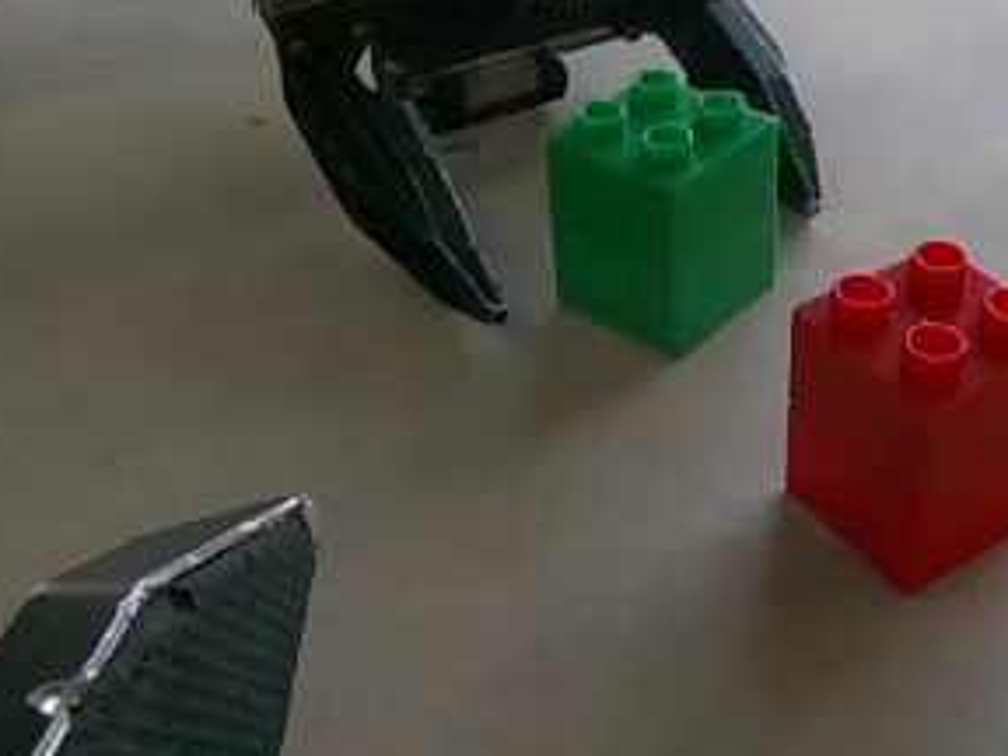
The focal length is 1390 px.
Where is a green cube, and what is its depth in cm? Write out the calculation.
Location: (659, 169)
Edge pixels: (663, 71), (663, 348)
Span in pixels = 348 - 71 = 277 px
True span ~ 5.1 cm
Depth = focal length * true span / span in pixels = 1390 * 5.1 / 277 = 25.6 cm
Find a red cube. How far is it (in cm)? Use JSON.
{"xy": [932, 372], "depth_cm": 18.9}
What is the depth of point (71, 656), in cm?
7.3
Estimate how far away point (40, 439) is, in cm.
24.0
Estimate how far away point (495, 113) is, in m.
0.32
